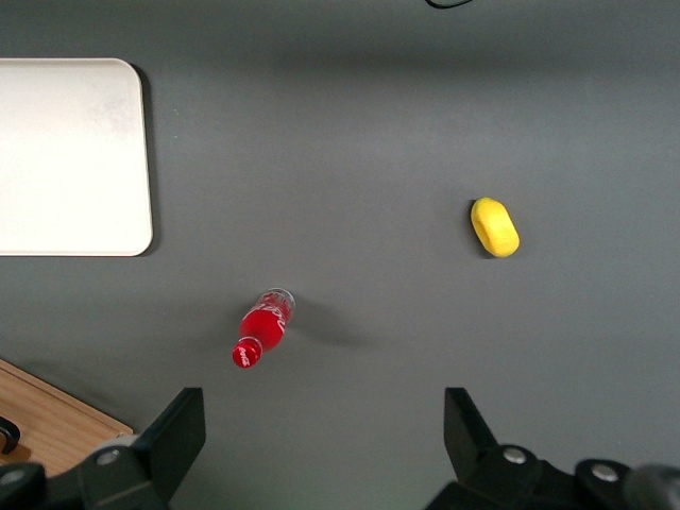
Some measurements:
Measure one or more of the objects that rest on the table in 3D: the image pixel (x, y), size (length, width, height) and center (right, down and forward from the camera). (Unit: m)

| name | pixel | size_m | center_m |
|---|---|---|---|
| red soda bottle | [261, 328] | [0.049, 0.040, 0.189] | [-0.089, 0.081, 0.514] |
| yellow toy | [493, 225] | [0.080, 0.044, 0.054] | [0.206, -0.039, 0.555] |

